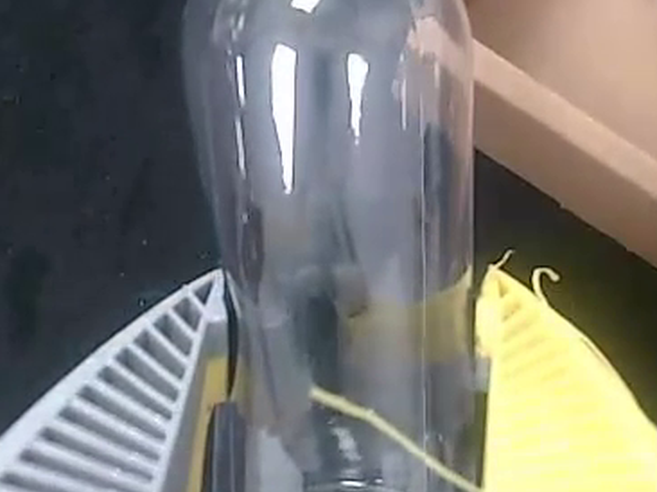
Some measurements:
Query: Between pixel column 49, row 254 and pixel column 408, row 94, what's the distance?
(A) 88 mm (B) 132 mm (C) 59 mm (D) 39 mm
Result: B
Query: Assess if pixel column 647, row 11 is at a larger distance from the camera than pixel column 153, row 431.
(A) No (B) Yes
Result: B
Query: I'm trying to figure out how much farther back pixel column 494, row 252 is than pixel column 408, row 94. Any idea?
(A) 99 mm (B) 189 mm (C) 52 mm
Result: A
Query: I'd like the distance from the camera to pixel column 49, row 254.
(A) 212 mm (B) 323 mm
Result: A
Query: Work out how far pixel column 70, row 246 is from the camera's viewpoint.
(A) 116 mm (B) 212 mm (C) 385 mm (D) 701 mm
Result: B
